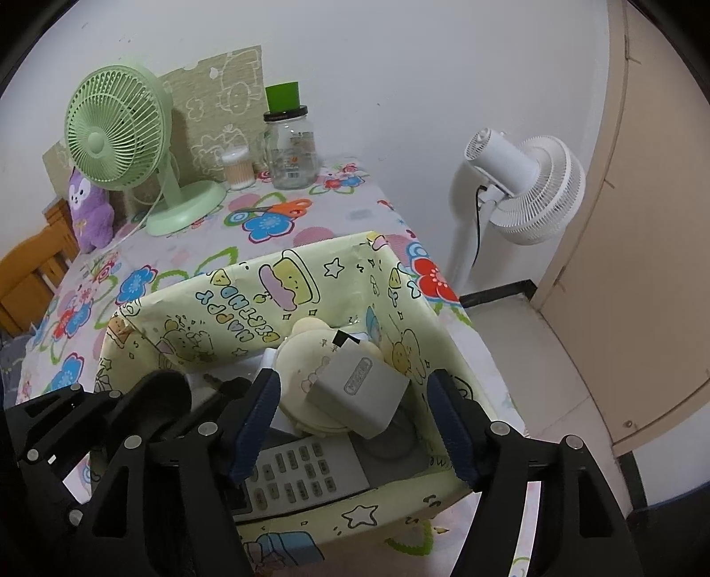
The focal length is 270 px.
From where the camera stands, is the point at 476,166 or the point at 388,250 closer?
point at 388,250
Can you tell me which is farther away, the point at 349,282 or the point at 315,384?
point at 349,282
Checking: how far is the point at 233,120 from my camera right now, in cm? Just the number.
41.8
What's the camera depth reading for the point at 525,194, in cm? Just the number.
47.3
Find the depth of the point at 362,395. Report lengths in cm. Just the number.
13.8
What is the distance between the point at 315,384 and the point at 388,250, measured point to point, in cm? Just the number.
8.6
